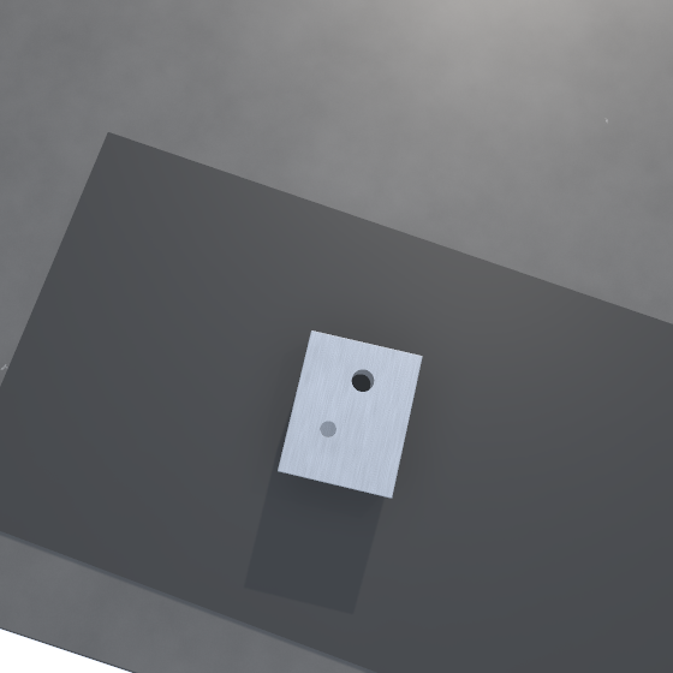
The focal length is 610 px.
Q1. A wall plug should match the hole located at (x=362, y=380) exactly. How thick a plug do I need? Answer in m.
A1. 0.013

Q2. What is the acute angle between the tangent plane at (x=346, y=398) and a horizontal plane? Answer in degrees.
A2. 0

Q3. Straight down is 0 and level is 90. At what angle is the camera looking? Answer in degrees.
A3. 7

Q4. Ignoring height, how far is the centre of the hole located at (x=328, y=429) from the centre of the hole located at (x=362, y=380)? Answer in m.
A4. 0.035

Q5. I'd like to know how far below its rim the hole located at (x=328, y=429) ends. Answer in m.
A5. 0.005

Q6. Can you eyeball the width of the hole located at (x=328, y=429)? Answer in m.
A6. 0.010

